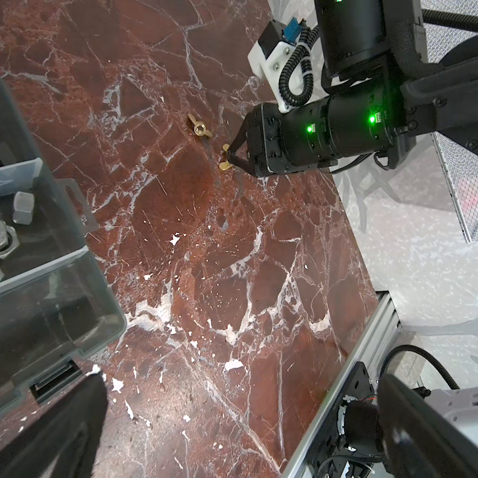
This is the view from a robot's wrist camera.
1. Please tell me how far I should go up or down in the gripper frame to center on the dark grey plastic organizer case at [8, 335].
Down by 64 millimeters.
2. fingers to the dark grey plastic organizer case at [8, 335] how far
207 millimeters.
